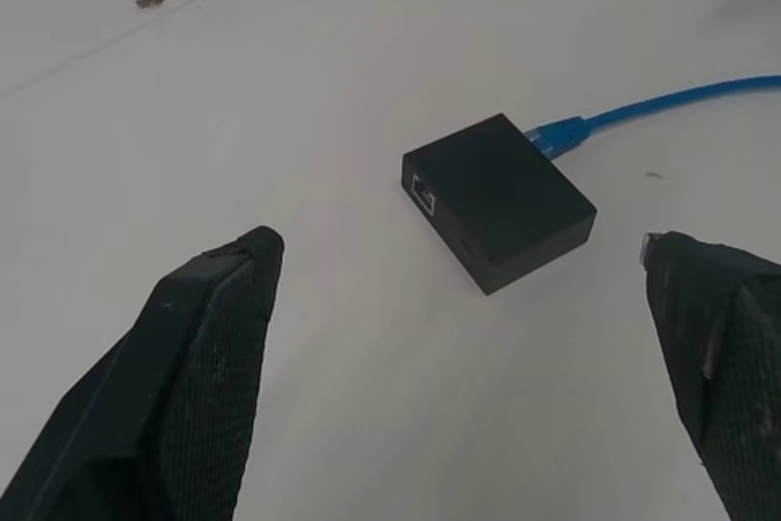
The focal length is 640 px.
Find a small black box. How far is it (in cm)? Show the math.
Location: (499, 204)
Edges: (452, 136), (548, 261)
Apparent size = sqrt((548 - 452)**2 + (261 - 136)**2) = 158 px
Actual size ~ 5.6 cm
Distance from the camera = focal length * actual size / apparent size = 640 * 5.6 / 158 = 22.7 cm
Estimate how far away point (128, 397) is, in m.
0.061
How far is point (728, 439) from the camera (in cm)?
7.5
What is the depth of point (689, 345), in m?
0.085
